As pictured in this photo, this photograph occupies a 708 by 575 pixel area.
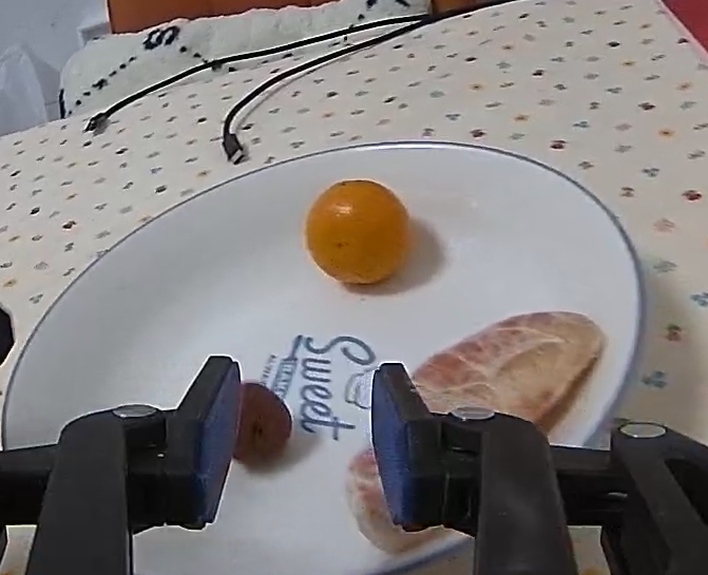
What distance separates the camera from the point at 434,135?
0.405 metres

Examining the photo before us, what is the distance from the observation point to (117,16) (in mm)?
906

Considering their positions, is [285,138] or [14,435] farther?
[285,138]

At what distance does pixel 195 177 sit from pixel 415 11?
40.9 centimetres

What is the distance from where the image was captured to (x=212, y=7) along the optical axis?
3.027 feet

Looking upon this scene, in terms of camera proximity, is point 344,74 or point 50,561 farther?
point 344,74

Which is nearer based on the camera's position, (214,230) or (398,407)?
(398,407)

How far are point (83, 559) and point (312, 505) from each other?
167 millimetres

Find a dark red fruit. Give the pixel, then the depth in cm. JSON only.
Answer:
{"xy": [262, 422], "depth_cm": 24.0}

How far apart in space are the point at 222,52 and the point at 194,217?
56.7 cm

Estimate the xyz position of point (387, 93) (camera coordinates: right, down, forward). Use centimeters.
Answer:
(2.1, -11.5, 46.0)

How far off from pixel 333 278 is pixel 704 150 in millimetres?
175

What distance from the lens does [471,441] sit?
0.338ft

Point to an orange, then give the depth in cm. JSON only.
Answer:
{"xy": [357, 229], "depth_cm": 28.6}

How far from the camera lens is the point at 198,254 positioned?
0.317 meters

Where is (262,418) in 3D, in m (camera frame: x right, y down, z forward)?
(-0.028, 0.040, 0.240)

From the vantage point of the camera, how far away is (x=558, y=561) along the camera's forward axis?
6.9 cm

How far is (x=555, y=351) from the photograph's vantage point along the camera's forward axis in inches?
8.49

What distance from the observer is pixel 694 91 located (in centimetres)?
36.9
